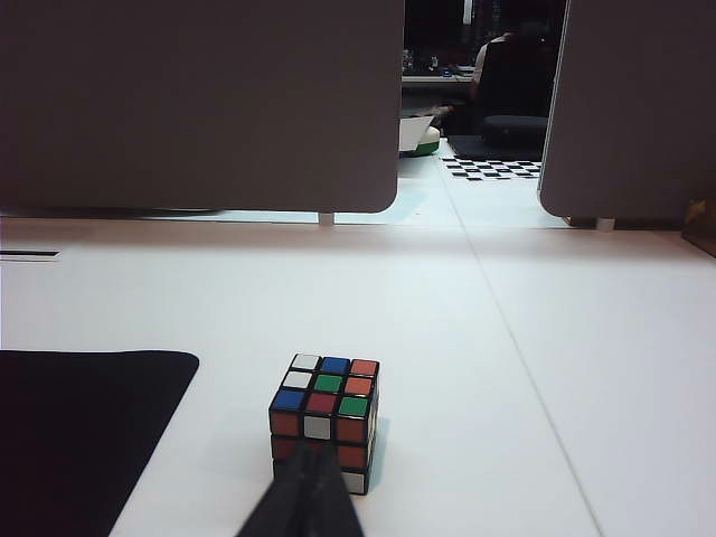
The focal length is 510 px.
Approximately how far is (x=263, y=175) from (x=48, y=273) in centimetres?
28.6

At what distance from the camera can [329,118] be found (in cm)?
66.7

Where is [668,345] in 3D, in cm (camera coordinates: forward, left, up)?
(46.2, -27.4, -7.1)

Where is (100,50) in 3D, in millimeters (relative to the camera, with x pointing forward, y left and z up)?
(638, 330, 270)

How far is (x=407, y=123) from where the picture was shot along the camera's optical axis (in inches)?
46.68

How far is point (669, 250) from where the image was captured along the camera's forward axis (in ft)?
2.212

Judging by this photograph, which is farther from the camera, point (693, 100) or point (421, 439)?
point (693, 100)

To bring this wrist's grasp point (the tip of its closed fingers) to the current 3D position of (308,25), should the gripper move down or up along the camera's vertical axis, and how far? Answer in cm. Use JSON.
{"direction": "up", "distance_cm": 32.9}

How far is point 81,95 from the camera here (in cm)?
66.4

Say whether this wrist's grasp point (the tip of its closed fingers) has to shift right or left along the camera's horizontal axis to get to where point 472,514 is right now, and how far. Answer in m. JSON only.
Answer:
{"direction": "right", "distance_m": 0.071}

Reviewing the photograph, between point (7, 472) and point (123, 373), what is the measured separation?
0.109m

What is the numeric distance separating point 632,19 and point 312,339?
537 mm

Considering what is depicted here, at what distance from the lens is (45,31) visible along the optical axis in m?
0.630

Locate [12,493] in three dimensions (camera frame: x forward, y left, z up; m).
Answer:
(0.297, 0.206, -0.133)

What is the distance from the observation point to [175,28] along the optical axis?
0.624 meters

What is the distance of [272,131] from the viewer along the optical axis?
0.677 metres

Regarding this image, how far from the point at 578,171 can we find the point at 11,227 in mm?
791

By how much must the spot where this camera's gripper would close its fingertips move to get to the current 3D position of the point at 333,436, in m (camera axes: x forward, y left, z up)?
(0.193, 0.008, -0.059)

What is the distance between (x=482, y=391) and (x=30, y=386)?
348mm

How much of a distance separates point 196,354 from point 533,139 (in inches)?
39.96

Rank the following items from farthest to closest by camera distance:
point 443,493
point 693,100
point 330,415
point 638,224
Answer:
point 638,224 > point 693,100 > point 443,493 > point 330,415

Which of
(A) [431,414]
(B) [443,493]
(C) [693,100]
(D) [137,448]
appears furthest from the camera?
(C) [693,100]

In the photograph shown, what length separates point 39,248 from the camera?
0.644 metres

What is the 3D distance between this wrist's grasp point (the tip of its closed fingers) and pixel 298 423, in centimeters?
20.2

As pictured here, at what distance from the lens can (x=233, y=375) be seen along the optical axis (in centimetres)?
41.1

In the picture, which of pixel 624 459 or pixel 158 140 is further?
pixel 158 140
